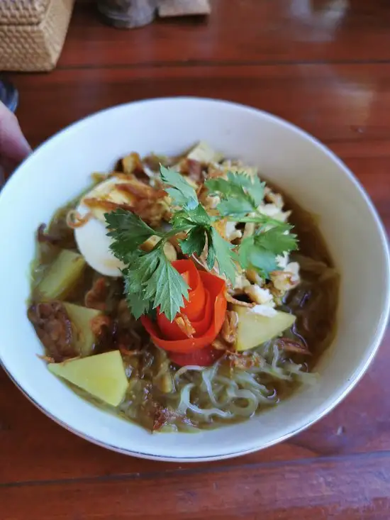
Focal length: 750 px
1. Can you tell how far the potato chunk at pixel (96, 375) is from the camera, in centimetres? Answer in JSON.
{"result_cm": 32.0}
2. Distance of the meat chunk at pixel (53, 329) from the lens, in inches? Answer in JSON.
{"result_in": 13.2}
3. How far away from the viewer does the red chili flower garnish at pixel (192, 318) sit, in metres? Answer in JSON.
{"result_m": 0.327}
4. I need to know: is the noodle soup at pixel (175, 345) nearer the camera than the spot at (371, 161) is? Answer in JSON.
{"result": true}
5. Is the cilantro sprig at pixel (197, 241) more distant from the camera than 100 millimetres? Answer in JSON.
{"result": true}
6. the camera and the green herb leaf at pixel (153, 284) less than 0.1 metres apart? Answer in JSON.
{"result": false}
